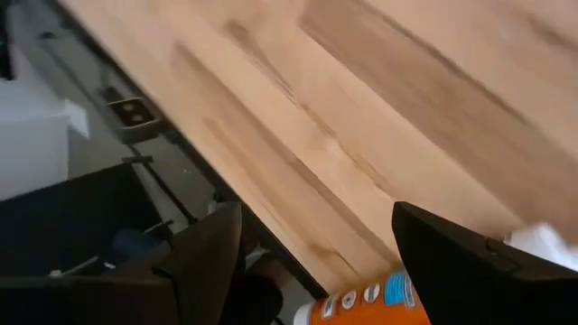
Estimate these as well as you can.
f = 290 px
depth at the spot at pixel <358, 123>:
21.7 centimeters.
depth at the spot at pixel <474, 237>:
7.6 centimeters.
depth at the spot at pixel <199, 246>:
7.1 centimeters.
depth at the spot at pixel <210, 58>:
27.7 centimeters.
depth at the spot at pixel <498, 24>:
15.5 centimeters.
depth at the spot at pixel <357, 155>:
22.6 centimeters.
